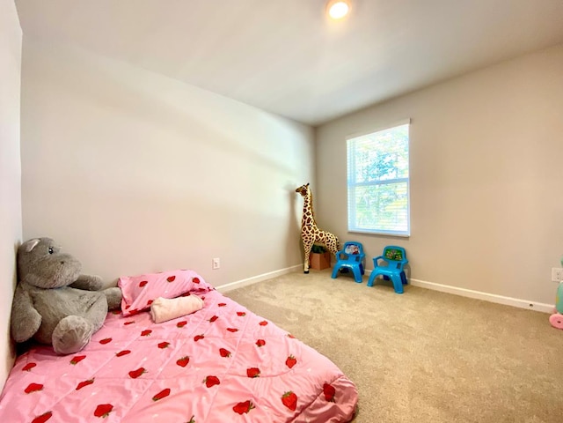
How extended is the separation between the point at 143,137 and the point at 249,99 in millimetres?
1300

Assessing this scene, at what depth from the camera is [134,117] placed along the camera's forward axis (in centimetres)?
214

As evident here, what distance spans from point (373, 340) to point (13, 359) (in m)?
2.12

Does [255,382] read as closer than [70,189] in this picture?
Yes

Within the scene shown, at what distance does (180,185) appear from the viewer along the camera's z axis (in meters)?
2.41

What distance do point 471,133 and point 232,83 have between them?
2557mm

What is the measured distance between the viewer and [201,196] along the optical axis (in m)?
2.57

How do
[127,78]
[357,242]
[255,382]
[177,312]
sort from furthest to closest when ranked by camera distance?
[357,242] > [127,78] > [177,312] > [255,382]

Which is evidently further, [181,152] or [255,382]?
[181,152]

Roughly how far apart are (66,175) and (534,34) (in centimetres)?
385

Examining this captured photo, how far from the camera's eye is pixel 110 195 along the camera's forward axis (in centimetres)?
202

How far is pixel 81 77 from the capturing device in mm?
1895

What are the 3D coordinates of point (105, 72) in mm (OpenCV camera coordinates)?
(-1504, -1182, 2004)

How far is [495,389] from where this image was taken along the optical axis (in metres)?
1.25

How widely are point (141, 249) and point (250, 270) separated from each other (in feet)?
4.25

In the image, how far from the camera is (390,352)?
5.20ft

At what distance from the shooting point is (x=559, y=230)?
6.69ft

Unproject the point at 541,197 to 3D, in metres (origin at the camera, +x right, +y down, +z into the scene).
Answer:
(2.32, -0.12, 2.10)

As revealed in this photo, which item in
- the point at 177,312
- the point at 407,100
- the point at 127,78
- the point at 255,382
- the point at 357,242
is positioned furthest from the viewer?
the point at 357,242

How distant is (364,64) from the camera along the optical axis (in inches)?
87.4

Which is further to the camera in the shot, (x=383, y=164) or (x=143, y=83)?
(x=383, y=164)

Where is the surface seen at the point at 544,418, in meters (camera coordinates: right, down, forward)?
(1.21, 0.95, 1.08)

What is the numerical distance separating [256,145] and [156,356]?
246cm
